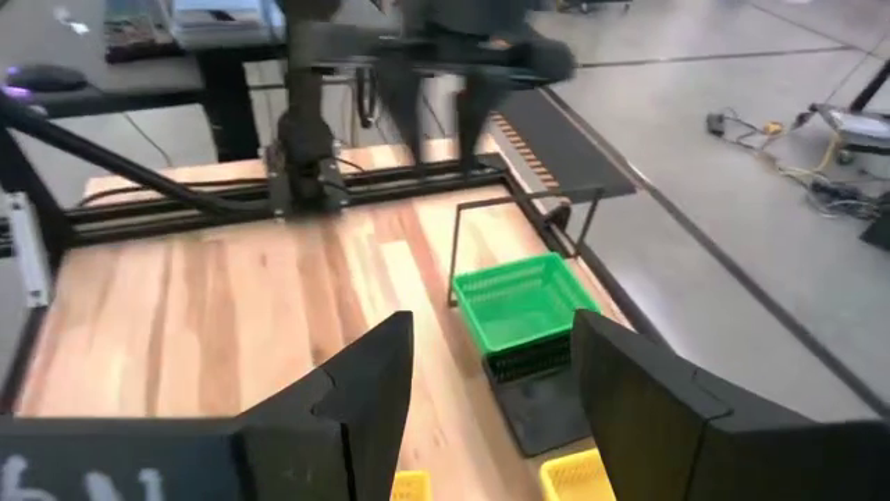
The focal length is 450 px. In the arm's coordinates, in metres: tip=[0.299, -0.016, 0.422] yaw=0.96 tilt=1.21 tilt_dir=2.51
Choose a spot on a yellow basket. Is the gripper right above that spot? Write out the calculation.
Yellow basket: pixel (573, 473)
Spot straight below the gripper: below the image
Error right in the image ~ 0.121 m
Error up in the image ~ 0.103 m
Image right, in the arm's axes = (cos(yaw), sin(yaw)) = (cos(0.96), sin(0.96)) = (0.574, 0.819)
Image up, in the arm's axes = (-sin(yaw), cos(yaw)) = (-0.819, 0.574)
Move = error right * image right + error up * image up = 0.121 * (0.574, 0.819) + 0.103 * (-0.819, 0.574) = (-0.015, 0.158) m
Goal = tip + move = (0.299, -0.016) + (-0.015, 0.158) = (0.284, 0.142) m
Distance to move = sqrt((-0.015)**2 + 0.158**2) = 0.159 m
Lined up (within 0.02 m)? 0.159 >= 0.02, so no
